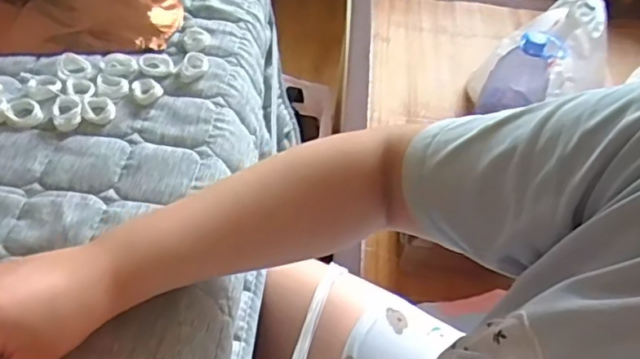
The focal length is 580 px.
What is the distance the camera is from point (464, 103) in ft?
3.777

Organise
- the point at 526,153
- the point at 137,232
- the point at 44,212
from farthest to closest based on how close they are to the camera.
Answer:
1. the point at 44,212
2. the point at 137,232
3. the point at 526,153

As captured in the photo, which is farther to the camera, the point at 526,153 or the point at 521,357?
the point at 526,153

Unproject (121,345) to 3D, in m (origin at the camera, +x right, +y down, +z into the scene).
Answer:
(-0.140, 0.117, 0.408)

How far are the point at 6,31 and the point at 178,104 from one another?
266 mm

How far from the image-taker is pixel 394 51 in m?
1.172

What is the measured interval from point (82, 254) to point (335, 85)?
1.259 m

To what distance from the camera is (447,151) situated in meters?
0.392

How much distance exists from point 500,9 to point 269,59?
2.535 feet

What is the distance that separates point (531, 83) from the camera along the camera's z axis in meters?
1.002

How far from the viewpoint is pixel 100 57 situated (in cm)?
58.0

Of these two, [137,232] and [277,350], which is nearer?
[137,232]

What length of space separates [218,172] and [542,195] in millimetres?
292

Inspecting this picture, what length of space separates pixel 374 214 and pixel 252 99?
22.3 cm

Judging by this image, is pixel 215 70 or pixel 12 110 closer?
pixel 12 110

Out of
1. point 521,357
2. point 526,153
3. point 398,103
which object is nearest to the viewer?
point 521,357

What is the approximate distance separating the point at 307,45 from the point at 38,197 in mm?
1466

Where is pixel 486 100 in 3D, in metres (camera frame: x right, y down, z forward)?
(0.300, -0.141, 1.040)

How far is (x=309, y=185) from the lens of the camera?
0.417 metres

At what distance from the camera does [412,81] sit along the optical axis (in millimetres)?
1140

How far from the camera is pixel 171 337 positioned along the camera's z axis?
422mm

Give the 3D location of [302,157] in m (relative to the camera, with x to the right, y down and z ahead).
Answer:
(-0.013, -0.016, 0.425)

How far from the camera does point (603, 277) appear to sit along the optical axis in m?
0.268
